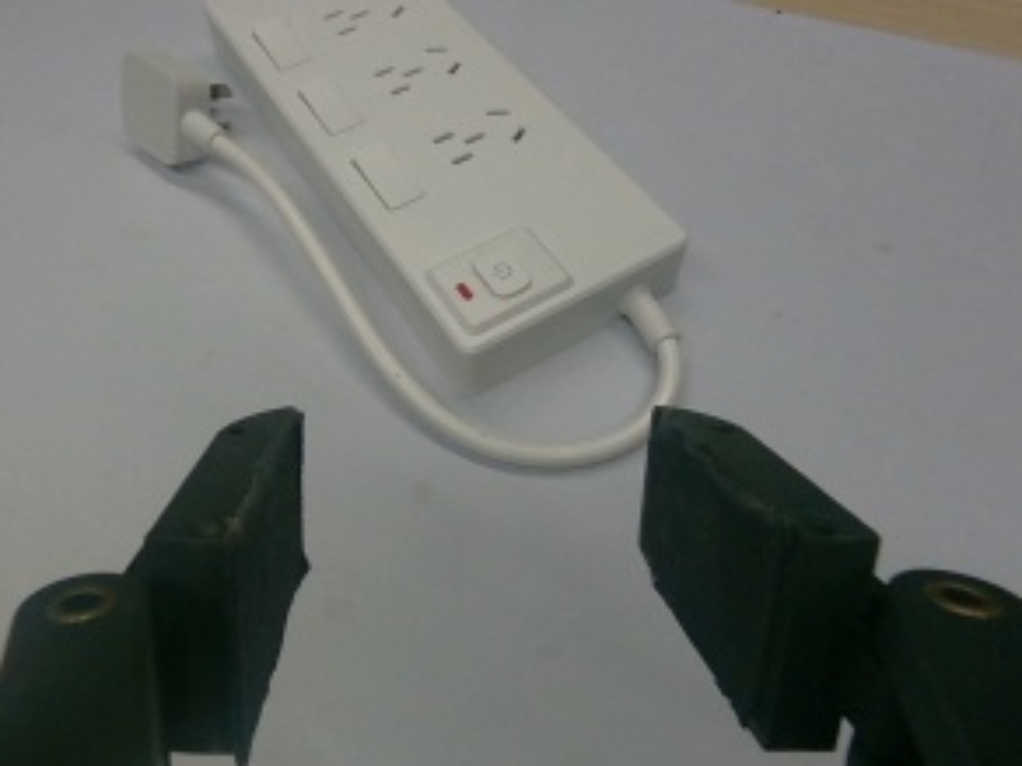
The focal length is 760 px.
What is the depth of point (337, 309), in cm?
26.9
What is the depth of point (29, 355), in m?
0.265
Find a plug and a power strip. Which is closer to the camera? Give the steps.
Plug: pixel (169, 92), depth ~ 28.2 cm
Power strip: pixel (488, 211), depth ~ 25.2 cm
Depths: 25.2 < 28.2
Closer: power strip
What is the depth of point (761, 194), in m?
0.284
